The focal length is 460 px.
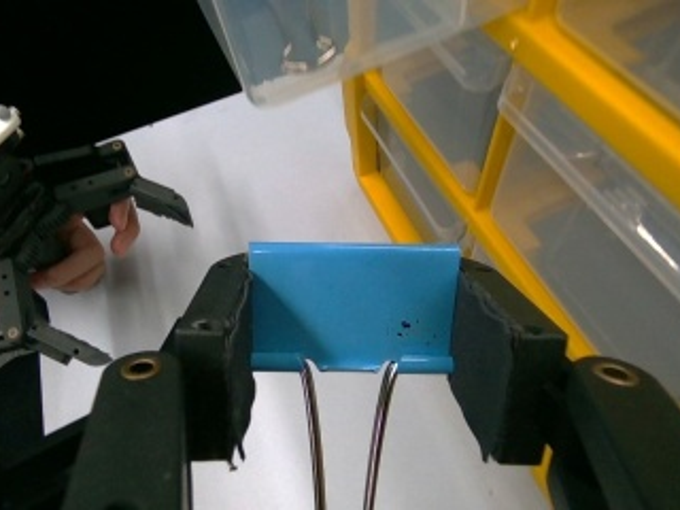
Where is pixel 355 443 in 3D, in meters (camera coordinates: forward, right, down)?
(0.288, 0.009, 0.117)

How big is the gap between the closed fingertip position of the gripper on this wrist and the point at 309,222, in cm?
26.9

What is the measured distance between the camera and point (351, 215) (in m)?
0.379

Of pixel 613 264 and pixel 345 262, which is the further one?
pixel 613 264

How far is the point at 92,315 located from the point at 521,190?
0.313m

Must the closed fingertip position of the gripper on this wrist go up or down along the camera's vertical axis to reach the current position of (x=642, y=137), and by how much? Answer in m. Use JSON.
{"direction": "up", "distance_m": 0.037}

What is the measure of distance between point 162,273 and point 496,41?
0.958 feet

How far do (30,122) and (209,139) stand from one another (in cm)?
80.6

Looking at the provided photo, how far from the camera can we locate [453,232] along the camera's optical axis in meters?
0.243

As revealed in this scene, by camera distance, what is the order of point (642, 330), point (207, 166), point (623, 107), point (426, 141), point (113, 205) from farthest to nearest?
point (207, 166)
point (113, 205)
point (426, 141)
point (642, 330)
point (623, 107)

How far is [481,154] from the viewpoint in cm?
20.6

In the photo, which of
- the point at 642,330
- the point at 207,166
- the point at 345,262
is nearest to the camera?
the point at 345,262

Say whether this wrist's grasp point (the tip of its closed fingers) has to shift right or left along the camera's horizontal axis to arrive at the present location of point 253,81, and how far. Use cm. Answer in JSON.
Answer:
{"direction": "left", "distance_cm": 2.5}

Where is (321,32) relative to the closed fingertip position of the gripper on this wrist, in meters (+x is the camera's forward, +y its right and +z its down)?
(0.018, -0.005, -0.069)

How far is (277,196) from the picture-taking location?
1.295 ft

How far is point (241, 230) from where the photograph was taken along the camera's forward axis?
0.378 meters

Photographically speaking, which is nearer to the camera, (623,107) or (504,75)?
(623,107)

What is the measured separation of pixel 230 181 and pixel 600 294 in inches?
12.32

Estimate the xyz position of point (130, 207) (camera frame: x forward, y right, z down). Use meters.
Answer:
(0.288, -0.135, -0.031)

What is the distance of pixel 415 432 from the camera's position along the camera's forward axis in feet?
0.951

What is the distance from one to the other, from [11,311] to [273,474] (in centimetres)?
17.5

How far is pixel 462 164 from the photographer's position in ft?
0.738

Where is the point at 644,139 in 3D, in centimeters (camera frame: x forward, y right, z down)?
(12.3, 7.7, -2.9)

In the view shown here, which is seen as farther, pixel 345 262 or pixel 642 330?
pixel 642 330

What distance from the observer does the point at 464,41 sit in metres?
0.173

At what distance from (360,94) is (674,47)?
0.206m

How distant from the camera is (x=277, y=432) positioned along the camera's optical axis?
0.293 m
